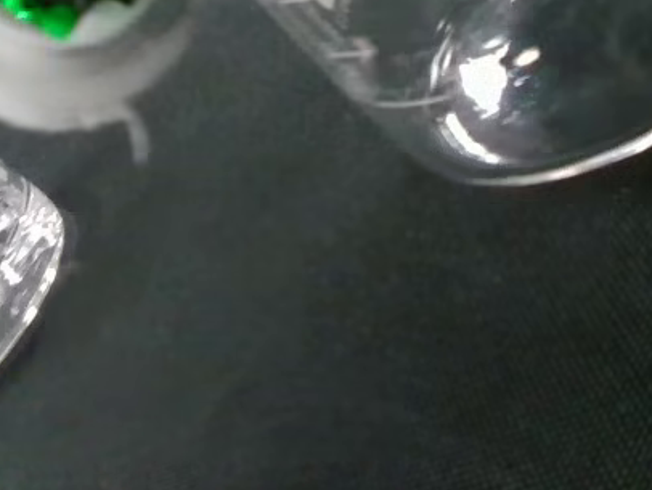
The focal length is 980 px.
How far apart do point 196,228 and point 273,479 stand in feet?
0.211

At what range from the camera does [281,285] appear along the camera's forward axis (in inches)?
5.81

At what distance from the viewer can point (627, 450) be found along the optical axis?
93mm

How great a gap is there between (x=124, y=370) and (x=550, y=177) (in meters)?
0.079

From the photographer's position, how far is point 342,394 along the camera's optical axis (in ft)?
0.407

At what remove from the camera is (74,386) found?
0.559ft

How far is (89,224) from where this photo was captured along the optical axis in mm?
208

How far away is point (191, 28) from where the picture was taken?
23.9cm

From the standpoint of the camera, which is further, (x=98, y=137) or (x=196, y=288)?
(x=98, y=137)

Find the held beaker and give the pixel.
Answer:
[561,36]

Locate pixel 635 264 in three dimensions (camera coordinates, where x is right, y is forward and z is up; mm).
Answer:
(33, 106, -2)

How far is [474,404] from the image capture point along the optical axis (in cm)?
10.9

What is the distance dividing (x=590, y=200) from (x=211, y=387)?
61 millimetres

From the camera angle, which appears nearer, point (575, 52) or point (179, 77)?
point (575, 52)

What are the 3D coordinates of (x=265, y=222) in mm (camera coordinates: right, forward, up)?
(-10, 161, 4)

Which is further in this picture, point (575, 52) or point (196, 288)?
point (196, 288)

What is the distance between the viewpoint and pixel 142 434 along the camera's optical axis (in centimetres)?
14.8

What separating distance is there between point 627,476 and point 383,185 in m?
0.065
